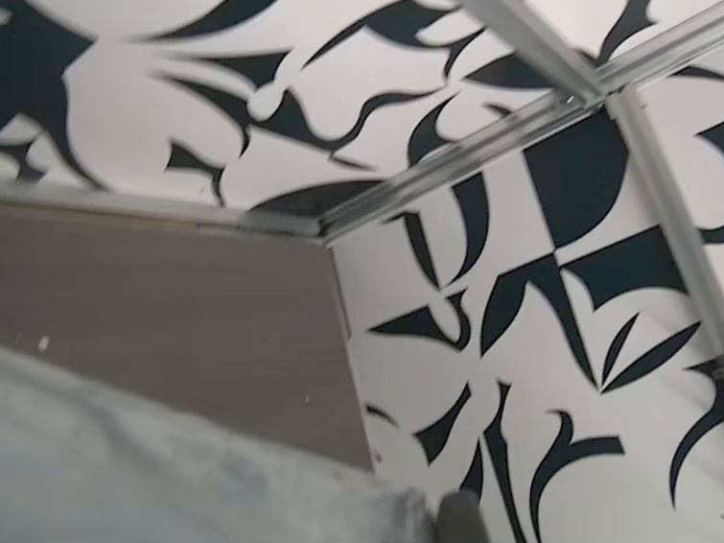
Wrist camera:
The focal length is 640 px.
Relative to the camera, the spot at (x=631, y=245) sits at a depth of 72.3 centimeters.
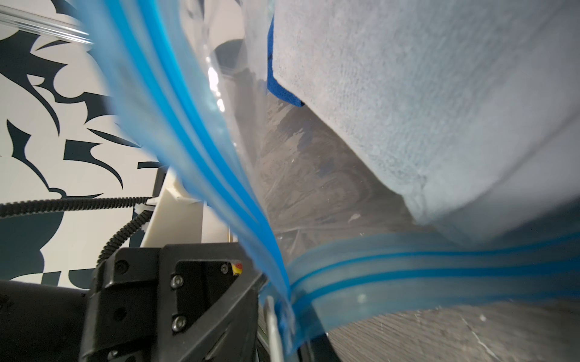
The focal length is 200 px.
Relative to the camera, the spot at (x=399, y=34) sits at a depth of 7.4 centimeters.
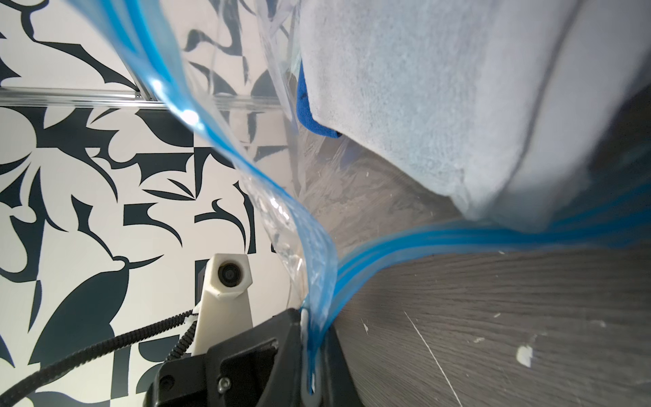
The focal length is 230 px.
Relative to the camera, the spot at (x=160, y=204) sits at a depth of 64.4 centimeters.
